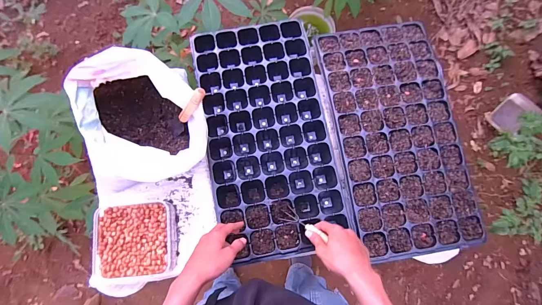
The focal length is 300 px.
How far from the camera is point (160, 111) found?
657mm

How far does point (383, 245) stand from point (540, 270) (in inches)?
58.14

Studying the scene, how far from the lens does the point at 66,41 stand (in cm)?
144.3

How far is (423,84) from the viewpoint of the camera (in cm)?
70.1

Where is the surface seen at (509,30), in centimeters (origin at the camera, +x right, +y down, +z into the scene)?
(118.7, -60.9, 151.8)

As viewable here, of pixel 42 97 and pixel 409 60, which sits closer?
pixel 409 60

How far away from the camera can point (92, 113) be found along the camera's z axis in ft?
1.82

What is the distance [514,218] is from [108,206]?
1065 millimetres

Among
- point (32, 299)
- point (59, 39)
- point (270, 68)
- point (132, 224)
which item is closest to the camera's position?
point (132, 224)

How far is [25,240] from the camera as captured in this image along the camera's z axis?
3.956 ft

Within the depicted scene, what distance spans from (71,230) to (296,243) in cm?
111.5

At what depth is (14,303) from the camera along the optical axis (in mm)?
1257

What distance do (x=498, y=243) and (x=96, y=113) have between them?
73.09 inches

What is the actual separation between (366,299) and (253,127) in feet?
1.30

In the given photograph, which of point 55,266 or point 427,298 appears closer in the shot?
point 55,266

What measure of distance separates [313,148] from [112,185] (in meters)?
0.44

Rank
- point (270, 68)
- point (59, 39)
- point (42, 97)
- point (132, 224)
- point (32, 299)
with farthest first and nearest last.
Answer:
1. point (59, 39)
2. point (32, 299)
3. point (42, 97)
4. point (270, 68)
5. point (132, 224)

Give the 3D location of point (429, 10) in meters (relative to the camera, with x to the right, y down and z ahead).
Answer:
(0.809, -0.724, 1.555)

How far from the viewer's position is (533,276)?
1.52 metres

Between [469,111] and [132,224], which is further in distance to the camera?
[469,111]

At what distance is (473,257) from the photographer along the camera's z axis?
154.7 cm

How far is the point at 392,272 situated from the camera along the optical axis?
4.819 ft

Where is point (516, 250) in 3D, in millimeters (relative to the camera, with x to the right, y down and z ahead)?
(1241, 497, 1538)
